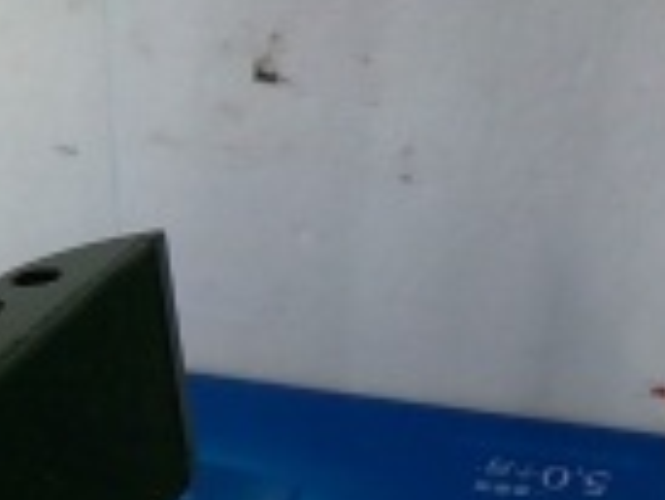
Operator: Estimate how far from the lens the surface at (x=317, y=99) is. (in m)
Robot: 0.275 meters.
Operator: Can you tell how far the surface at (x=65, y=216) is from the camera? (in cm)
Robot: 30.5 centimeters.
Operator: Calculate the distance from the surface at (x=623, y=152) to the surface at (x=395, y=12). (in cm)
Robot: 6.6 centimeters.
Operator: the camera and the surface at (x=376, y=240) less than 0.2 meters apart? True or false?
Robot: False.
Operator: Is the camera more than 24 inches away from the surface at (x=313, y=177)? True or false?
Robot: False.
